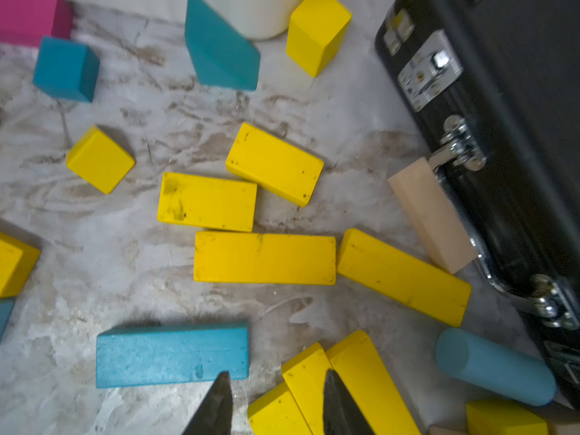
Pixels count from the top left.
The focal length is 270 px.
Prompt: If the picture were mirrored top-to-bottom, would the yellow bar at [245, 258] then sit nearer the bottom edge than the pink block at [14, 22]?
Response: No

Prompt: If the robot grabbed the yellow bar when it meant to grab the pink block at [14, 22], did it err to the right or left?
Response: Right

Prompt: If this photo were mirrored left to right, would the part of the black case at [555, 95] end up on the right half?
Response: No

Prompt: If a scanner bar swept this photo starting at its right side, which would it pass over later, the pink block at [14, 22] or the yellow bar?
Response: The pink block

